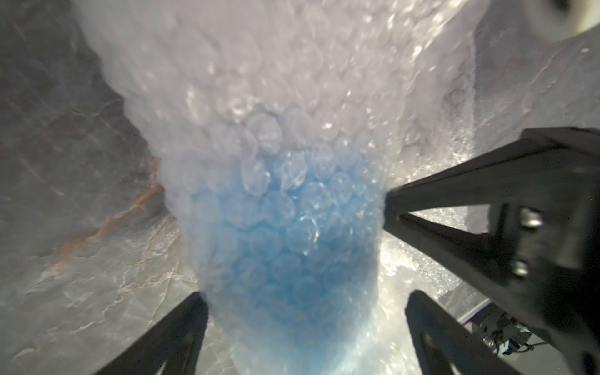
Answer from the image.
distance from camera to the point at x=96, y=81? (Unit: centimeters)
~10.5 cm
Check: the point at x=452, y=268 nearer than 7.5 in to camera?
yes
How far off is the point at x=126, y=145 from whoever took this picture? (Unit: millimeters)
~115 mm
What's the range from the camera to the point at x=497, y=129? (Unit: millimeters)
~202 mm
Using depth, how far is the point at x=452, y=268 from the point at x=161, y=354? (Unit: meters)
~0.122 m
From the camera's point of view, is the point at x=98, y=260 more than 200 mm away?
no
